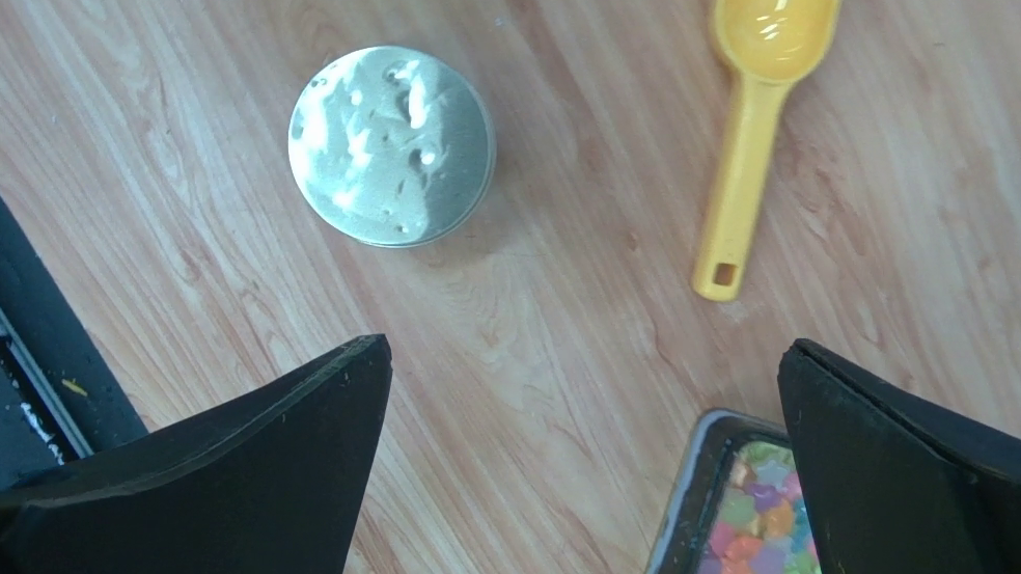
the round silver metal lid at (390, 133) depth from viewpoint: 10.8 inches
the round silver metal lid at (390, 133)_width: 3.2 inches
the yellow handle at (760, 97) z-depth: 12.7 inches
